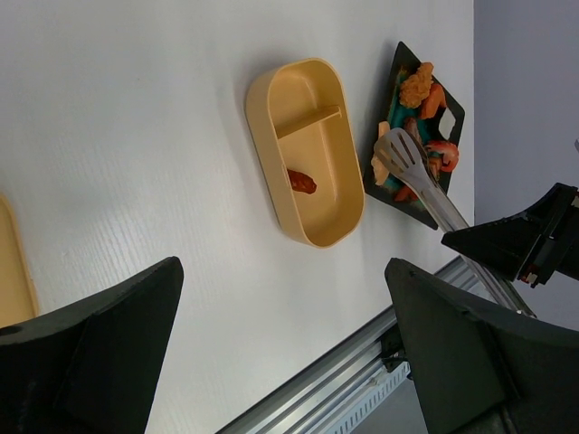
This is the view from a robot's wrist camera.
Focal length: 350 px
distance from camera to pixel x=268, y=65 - 0.351 m
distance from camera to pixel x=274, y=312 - 0.400 m
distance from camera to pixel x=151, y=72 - 0.281 m
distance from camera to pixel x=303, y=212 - 0.403 m
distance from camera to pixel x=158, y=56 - 0.283 m
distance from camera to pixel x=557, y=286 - 0.711 m
